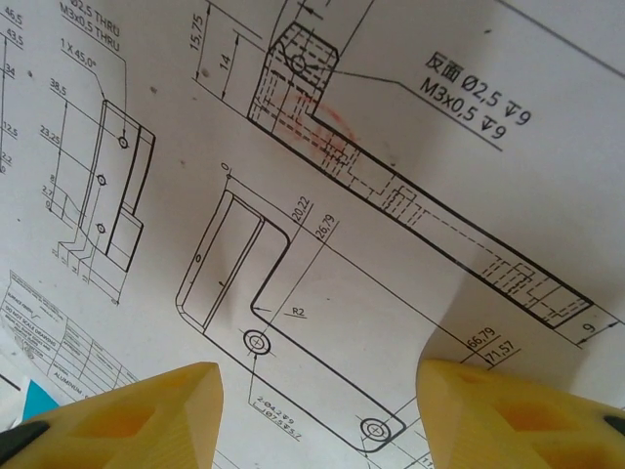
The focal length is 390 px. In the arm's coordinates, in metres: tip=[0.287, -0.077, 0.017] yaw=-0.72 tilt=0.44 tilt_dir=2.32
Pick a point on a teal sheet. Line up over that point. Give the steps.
Teal sheet: pixel (34, 396)
Where the gripper would land: (332, 361)
Error right in the image: about -0.163 m
Error up in the image: about -0.079 m
Image right, in the arm's axes = (cos(yaw), sin(yaw)) = (cos(-0.72), sin(-0.72)) = (0.752, -0.659)
Image up, in the arm's axes = (-sin(yaw), cos(yaw)) = (0.659, 0.752)
Move = error right * image right + error up * image up = -0.163 * (0.752, -0.659) + (-0.079) * (0.659, 0.752) = (-0.175, 0.048) m
Goal = tip + move = (0.287, -0.077) + (-0.175, 0.048) = (0.112, -0.029) m
Length of the move = sqrt((-0.175)^2 + 0.048^2) = 0.181 m
Lined up before the move (within 0.02 m)? 0.181 >= 0.02, so no
